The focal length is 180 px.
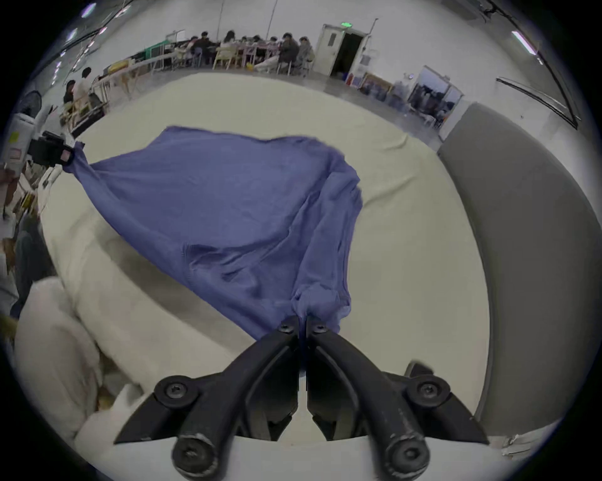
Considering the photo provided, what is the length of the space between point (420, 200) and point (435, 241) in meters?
0.14

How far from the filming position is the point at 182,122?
40.3 centimetres

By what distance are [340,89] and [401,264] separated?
5352 mm

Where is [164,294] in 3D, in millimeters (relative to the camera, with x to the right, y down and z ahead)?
(-191, 75, 195)

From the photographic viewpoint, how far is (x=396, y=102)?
3836 mm

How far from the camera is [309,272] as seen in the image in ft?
0.54

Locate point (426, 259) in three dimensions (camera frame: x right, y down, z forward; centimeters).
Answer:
(28.5, 4.3, 33.8)

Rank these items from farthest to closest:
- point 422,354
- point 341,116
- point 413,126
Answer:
point 413,126, point 341,116, point 422,354

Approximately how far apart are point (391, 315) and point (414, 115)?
774.5 cm

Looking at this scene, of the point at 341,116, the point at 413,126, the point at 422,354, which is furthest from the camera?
the point at 413,126

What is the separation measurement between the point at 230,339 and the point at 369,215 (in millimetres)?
337

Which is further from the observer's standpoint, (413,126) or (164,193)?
(413,126)

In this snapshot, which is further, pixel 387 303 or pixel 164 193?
pixel 387 303

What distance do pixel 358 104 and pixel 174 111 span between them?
13.264 feet

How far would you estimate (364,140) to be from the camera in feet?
1.85

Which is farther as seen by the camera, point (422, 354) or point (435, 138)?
point (435, 138)

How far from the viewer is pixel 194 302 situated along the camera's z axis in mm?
203

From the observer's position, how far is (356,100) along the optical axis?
3.27m

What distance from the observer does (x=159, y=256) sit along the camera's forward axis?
0.645 feet

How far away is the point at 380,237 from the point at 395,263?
0.06 meters

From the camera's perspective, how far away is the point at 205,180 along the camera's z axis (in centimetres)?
20.9

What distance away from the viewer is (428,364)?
215mm

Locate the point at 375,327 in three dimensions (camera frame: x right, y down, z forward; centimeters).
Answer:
(11.6, 13.5, 24.0)
